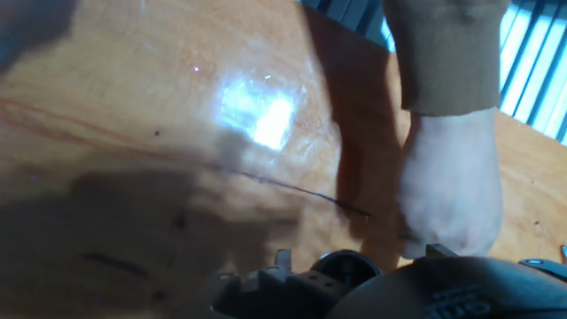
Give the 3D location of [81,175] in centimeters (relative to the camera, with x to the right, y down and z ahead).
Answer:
(-18.7, 1.2, 36.4)

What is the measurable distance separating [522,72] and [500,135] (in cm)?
7.7

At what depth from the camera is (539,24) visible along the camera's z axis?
461 millimetres

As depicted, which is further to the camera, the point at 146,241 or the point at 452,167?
the point at 146,241

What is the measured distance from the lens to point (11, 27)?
34.3cm

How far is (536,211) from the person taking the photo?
1.536ft

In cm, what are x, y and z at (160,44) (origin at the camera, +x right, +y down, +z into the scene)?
(-11.9, -10.7, 37.1)

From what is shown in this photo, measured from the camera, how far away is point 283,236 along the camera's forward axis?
1.334 ft

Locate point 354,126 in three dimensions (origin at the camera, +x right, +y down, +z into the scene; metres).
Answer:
(0.068, -0.036, 0.415)

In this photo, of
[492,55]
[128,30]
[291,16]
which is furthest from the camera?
[291,16]

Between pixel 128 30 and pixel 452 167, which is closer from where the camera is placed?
pixel 452 167

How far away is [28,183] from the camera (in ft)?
1.164

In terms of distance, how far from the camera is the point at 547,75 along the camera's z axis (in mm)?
466

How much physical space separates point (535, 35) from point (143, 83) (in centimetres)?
43.2

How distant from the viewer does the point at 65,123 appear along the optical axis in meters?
0.358

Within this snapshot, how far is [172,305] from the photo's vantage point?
38.8 centimetres

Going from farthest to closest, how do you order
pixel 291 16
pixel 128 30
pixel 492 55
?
pixel 291 16
pixel 128 30
pixel 492 55

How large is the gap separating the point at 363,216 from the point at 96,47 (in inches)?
12.00

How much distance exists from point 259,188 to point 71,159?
172 millimetres

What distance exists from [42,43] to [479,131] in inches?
14.25

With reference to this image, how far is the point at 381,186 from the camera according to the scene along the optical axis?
42.6 centimetres

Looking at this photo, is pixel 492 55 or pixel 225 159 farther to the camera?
pixel 225 159

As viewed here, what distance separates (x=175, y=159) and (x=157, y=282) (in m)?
0.119
